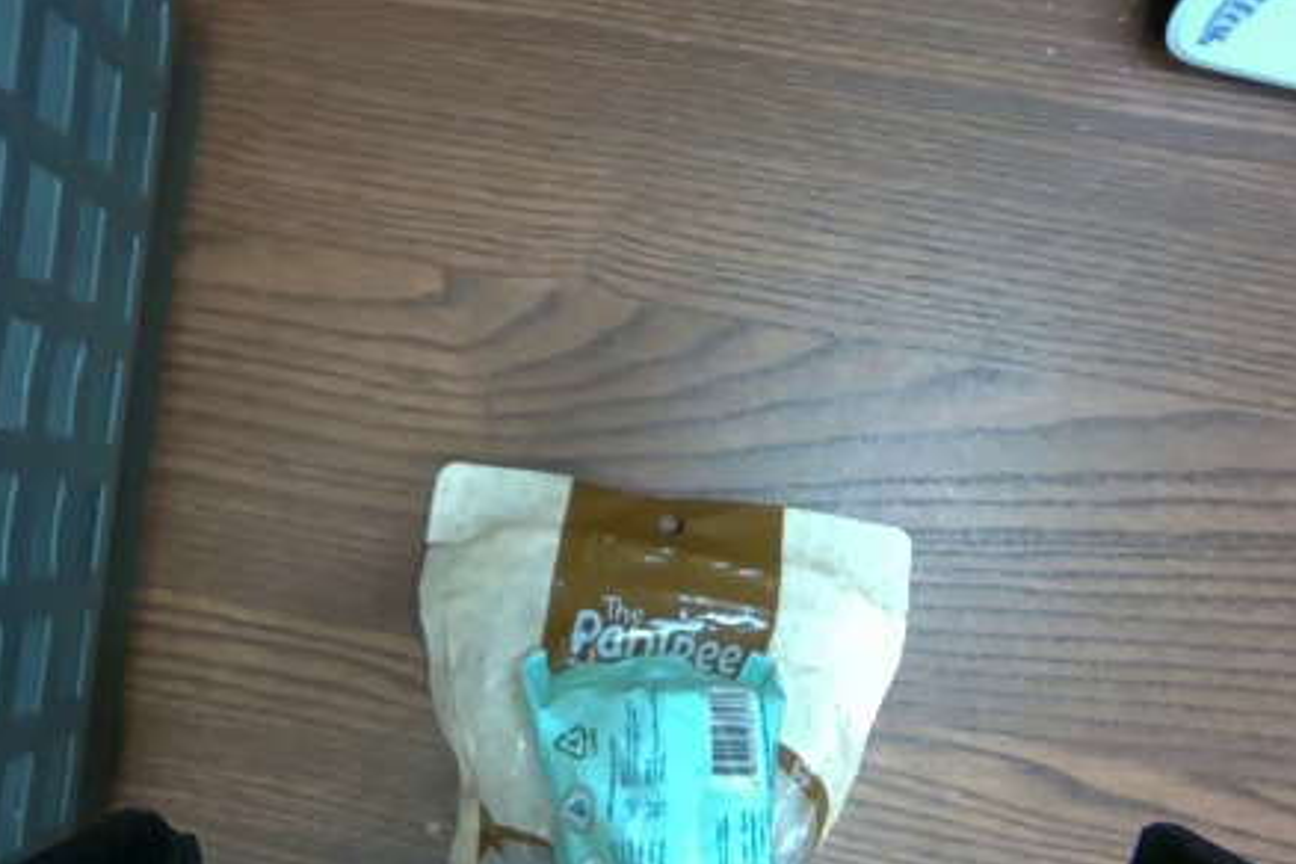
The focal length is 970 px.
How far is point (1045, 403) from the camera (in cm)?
31.4
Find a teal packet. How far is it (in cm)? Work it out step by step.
Location: (655, 729)
Edges: (556, 859), (775, 853)
Size in pixels = √((775 − 556)² + (859 − 853)²) = 219 px
Real size ≈ 6.1 cm
Distance = focal length × real size ÷ size in pixels = 970 × 6.1 ÷ 219 = 27.0 cm
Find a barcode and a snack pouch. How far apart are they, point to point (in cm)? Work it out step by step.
Barcode: pixel (735, 702), depth ≈ 27.5 cm
Snack pouch: pixel (676, 599), depth ≈ 29.1 cm
Gap in the image plane ≈ 3.3 cm
Depth gap = 29.1 − 27.5 = 1.6 cm
Distance = √(gap in the image plane² + depth gap²) = √(3.3² + 1.6²) = 3.7 cm
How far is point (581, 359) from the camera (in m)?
0.317
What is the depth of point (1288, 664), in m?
0.311
